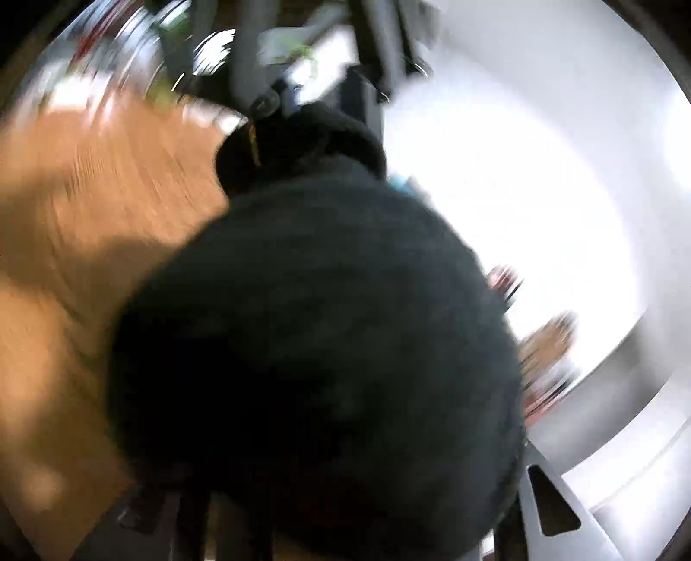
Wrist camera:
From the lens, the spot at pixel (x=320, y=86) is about 2.06 metres away.
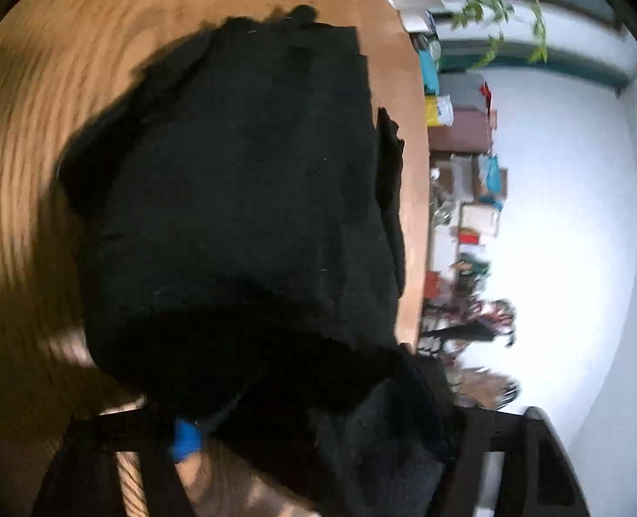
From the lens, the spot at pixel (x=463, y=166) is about 1.87 metres away.
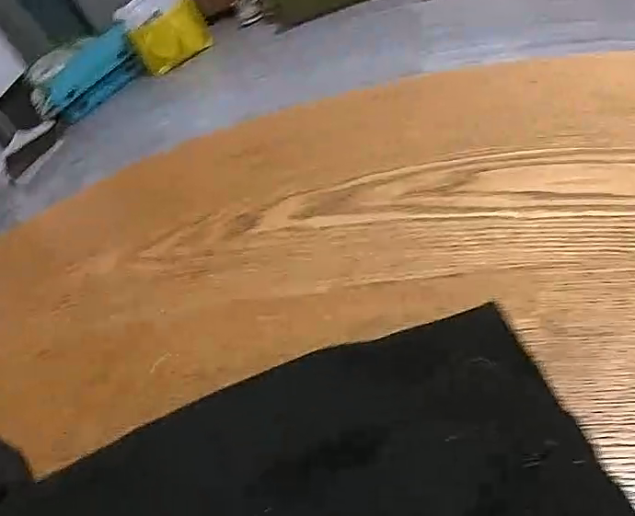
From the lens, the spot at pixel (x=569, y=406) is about 0.22 metres away.
